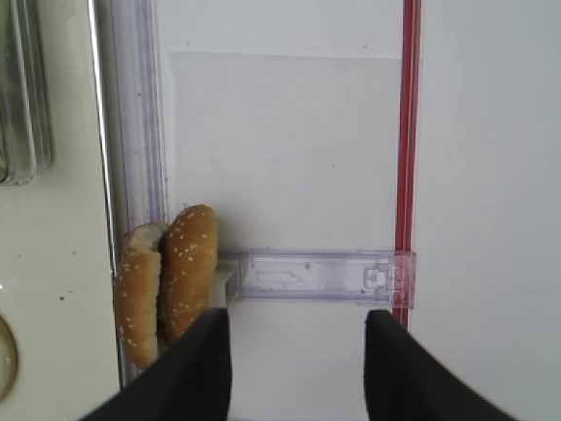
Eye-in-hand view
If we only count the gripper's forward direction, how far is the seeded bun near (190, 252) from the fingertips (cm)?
11.8 cm.
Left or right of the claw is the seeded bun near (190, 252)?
Left.
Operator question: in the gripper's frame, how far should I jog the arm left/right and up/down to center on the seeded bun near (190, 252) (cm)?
Left 5.4 cm / down 3.1 cm.
